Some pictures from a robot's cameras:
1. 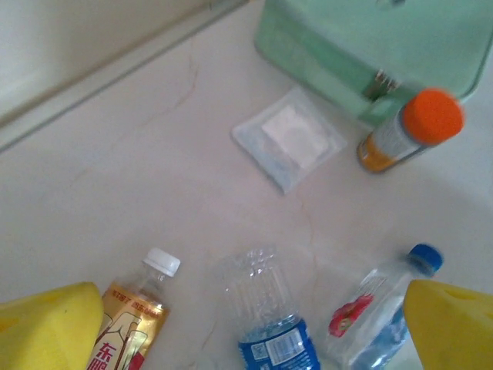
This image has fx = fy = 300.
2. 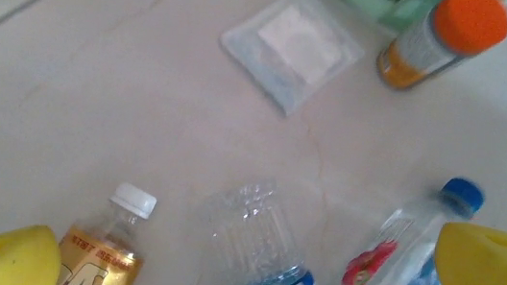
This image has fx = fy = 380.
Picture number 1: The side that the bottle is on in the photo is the left.
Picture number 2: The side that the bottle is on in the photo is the left.
